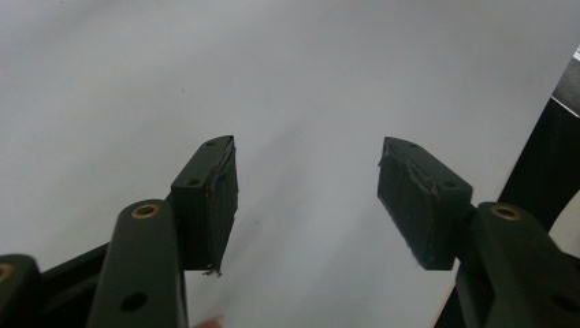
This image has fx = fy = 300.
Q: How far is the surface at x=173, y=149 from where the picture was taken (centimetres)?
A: 15.6 centimetres
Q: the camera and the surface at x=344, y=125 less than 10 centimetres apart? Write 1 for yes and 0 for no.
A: 0
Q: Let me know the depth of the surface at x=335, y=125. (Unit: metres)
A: 0.180 metres
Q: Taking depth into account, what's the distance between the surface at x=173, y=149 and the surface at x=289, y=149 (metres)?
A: 0.063 metres
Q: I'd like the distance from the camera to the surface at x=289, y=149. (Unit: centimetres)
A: 16.9 centimetres
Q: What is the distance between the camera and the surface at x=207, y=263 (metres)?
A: 0.082 metres
